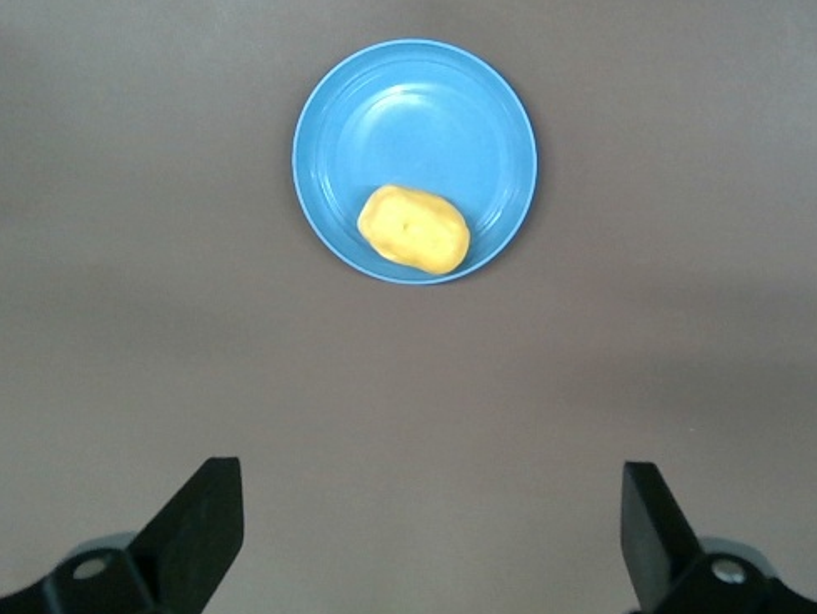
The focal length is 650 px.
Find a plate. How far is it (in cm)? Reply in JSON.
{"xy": [412, 112], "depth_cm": 53.6}
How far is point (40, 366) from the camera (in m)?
0.59
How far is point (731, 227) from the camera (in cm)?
54.9
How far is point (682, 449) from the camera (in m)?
0.59
